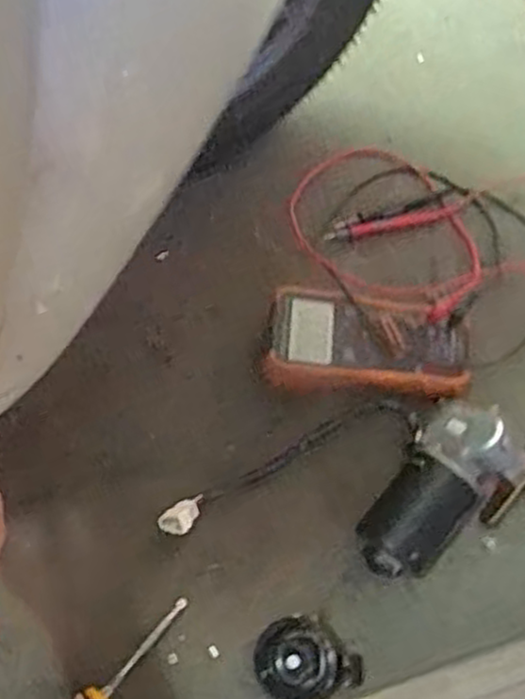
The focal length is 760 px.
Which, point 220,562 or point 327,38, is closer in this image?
point 220,562

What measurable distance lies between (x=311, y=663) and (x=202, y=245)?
1.334 feet

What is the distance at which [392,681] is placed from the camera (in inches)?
23.18

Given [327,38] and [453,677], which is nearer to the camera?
[453,677]

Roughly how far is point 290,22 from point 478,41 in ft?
0.968

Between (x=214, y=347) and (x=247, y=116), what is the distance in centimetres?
23.7

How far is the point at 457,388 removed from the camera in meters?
0.667

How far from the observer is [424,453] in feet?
1.982

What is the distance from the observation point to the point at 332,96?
0.831m

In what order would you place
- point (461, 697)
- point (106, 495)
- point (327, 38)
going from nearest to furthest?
point (461, 697) < point (106, 495) < point (327, 38)

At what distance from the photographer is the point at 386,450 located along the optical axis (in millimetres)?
651

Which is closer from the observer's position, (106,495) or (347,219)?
(106,495)

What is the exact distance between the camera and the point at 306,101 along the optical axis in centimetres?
81.4

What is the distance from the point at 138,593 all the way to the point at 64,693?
94 millimetres

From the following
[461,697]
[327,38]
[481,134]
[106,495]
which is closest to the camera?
[461,697]

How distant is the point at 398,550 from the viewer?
1.932 feet

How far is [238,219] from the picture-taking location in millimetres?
767

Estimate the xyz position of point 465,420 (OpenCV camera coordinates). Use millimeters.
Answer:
(163, 59, 626)

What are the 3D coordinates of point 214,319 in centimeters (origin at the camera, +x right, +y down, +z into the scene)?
(-4.7, -2.8, 73.0)

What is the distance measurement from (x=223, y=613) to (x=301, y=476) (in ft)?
0.438

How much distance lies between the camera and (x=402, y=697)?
1.918 ft

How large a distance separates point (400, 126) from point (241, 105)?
0.596 ft

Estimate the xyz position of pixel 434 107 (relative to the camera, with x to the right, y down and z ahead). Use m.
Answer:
(0.183, -0.260, 0.852)
